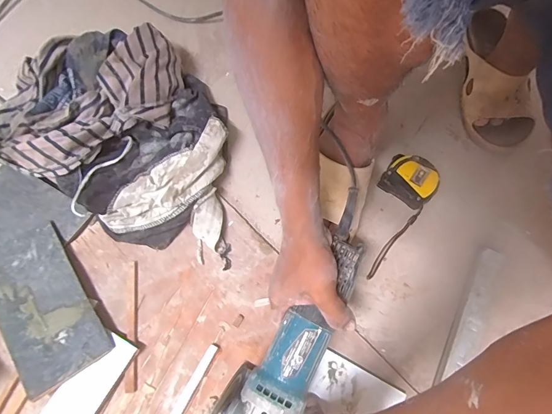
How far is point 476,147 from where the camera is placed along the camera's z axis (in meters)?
0.538

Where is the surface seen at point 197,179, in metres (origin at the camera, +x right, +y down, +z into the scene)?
(-0.105, -0.037, 0.494)

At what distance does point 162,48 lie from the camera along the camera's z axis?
1.793ft

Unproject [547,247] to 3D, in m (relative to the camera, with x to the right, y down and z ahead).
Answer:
(0.398, 0.059, 0.475)

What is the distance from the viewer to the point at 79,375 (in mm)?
434

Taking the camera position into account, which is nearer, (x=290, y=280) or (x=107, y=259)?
(x=290, y=280)

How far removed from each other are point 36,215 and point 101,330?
0.192m

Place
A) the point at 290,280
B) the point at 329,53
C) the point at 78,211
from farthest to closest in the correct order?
the point at 78,211 → the point at 290,280 → the point at 329,53

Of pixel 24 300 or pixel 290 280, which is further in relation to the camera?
pixel 24 300

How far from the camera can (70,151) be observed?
49.1 centimetres

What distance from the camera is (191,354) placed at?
1.484 feet

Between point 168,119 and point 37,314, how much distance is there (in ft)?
1.002

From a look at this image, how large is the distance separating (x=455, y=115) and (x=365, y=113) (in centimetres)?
26.1

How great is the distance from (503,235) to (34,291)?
2.092ft

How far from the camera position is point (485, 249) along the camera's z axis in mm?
484

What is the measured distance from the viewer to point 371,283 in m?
0.479

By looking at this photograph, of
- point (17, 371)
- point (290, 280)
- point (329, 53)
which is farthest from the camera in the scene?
point (17, 371)

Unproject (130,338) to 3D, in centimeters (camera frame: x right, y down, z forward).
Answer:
(-17.8, 16.3, 45.4)

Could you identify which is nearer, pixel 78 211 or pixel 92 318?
pixel 92 318

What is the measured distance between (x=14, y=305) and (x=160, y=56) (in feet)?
1.250

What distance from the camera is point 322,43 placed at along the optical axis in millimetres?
267

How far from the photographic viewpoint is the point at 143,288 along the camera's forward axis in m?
0.484

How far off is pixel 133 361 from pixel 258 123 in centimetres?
32.5
